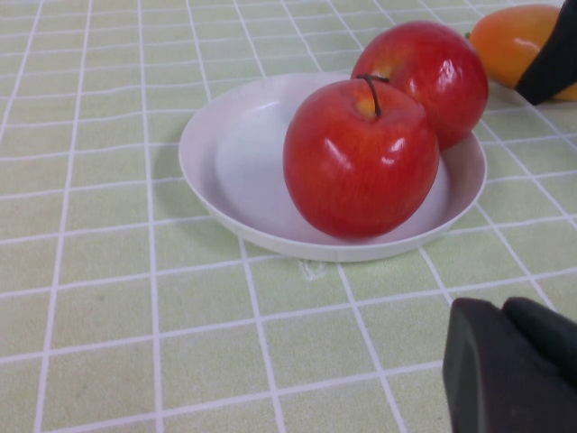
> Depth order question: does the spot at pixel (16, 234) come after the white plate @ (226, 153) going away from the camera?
no
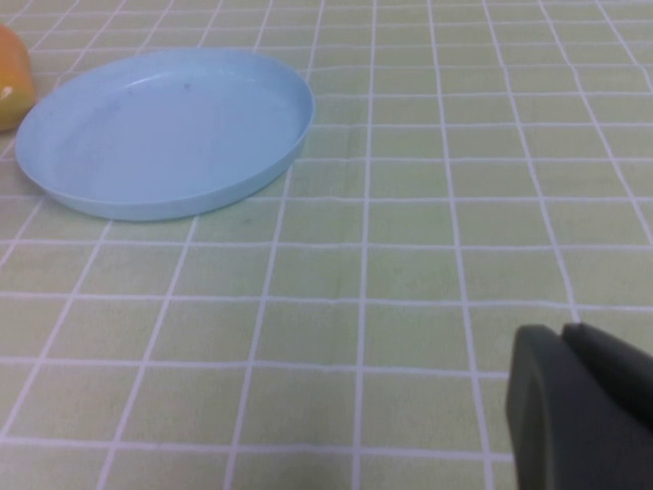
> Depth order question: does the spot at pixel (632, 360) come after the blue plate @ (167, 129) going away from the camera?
no
